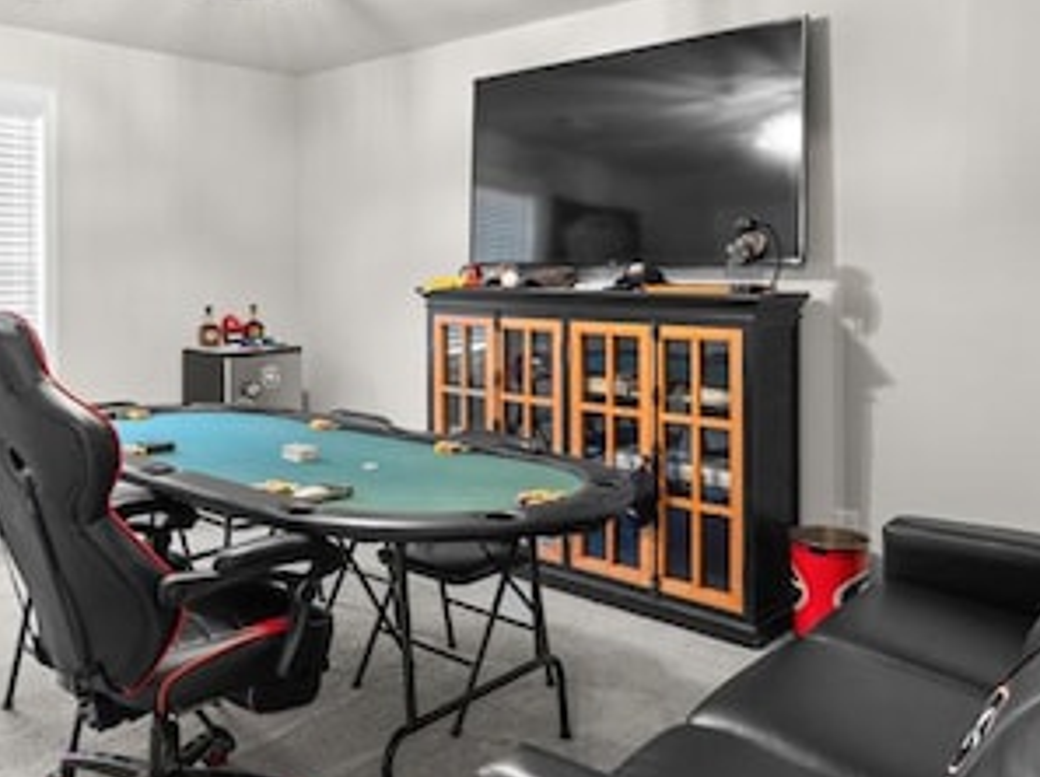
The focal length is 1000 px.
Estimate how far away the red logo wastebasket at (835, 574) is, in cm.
354.7
